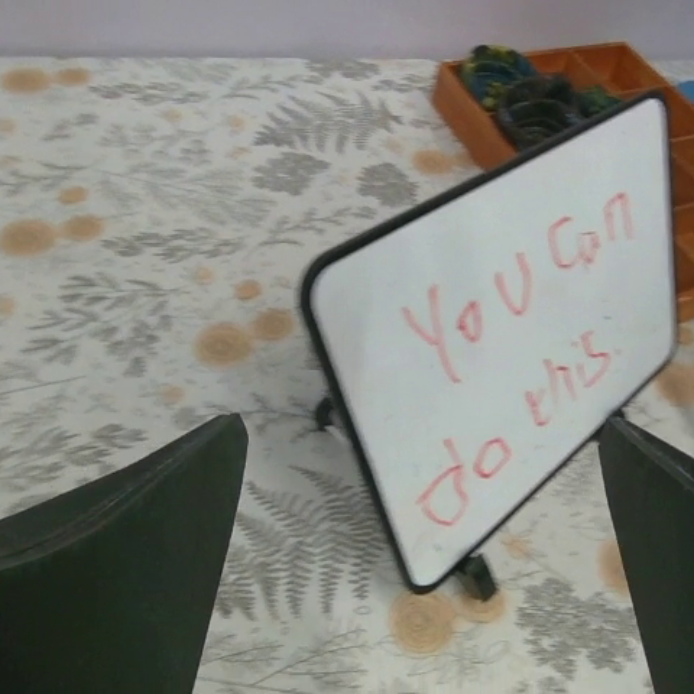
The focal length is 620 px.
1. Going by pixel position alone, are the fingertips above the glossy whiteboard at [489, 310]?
no
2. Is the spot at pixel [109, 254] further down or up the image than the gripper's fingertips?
up
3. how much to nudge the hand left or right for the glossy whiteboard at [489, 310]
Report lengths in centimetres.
right: 3cm
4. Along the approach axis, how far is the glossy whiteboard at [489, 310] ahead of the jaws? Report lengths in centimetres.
15cm
